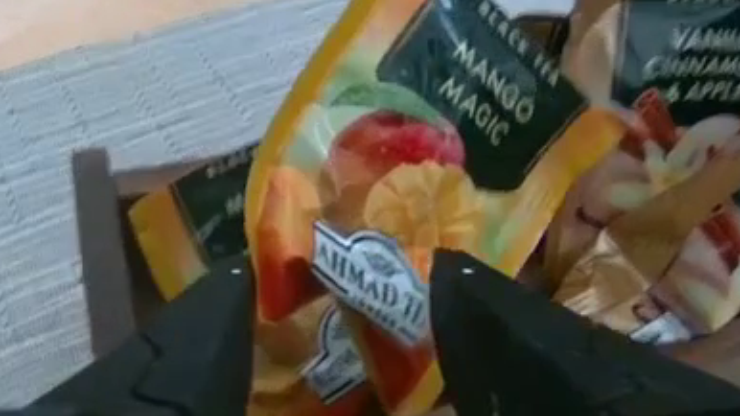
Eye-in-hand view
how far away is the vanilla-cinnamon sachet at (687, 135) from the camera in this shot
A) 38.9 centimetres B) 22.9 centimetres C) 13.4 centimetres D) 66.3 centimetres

C) 13.4 centimetres

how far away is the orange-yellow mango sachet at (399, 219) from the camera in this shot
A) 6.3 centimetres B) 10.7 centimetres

B) 10.7 centimetres

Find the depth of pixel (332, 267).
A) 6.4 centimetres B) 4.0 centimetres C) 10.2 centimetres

C) 10.2 centimetres

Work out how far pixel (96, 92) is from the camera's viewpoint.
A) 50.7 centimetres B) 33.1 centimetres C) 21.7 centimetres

C) 21.7 centimetres

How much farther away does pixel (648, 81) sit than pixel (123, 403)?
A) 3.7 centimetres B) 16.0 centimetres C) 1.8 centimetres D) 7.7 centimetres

D) 7.7 centimetres

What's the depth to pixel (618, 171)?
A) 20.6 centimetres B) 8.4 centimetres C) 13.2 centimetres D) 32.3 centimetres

C) 13.2 centimetres

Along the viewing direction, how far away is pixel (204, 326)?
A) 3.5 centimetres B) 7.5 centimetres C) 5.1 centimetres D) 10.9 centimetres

B) 7.5 centimetres

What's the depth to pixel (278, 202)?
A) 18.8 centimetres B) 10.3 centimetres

B) 10.3 centimetres

